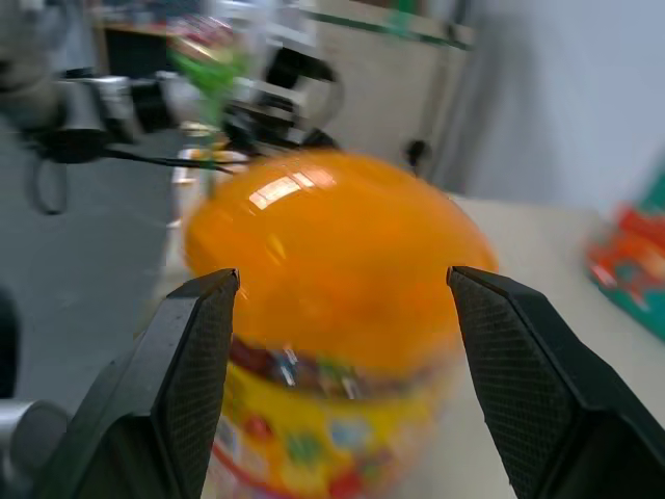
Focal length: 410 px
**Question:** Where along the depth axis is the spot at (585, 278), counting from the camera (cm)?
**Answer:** 55

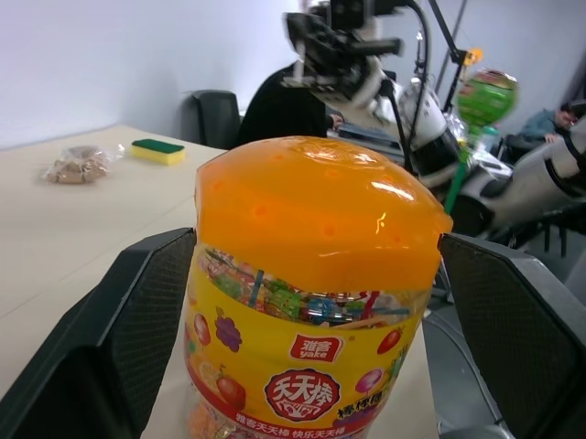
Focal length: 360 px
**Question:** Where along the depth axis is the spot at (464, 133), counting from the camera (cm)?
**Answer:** 40

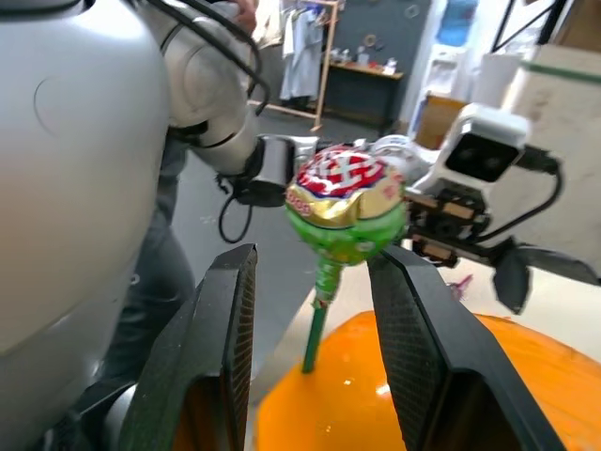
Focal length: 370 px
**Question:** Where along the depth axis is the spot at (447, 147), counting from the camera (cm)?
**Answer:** 25

